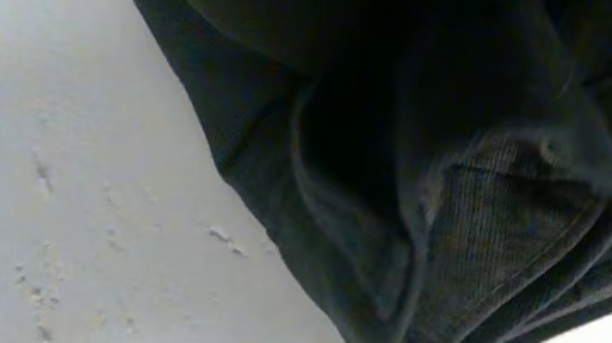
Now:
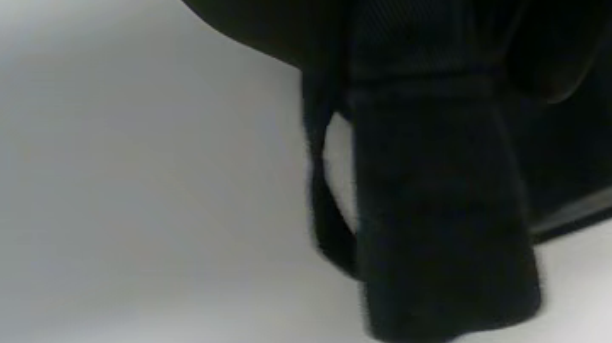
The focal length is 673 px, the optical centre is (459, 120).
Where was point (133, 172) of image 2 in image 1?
out of view
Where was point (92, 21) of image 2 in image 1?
out of view
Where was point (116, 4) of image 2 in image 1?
out of view
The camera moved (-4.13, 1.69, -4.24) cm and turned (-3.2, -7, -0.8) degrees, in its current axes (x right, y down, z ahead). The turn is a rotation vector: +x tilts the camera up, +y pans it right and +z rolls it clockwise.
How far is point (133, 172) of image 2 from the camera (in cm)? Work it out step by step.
Match in image 1: out of view, so can't triangulate
Depth by eye ~ 15.3 cm
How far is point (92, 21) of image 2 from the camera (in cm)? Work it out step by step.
Match in image 1: out of view, so can't triangulate
Depth by eye ~ 15.4 cm
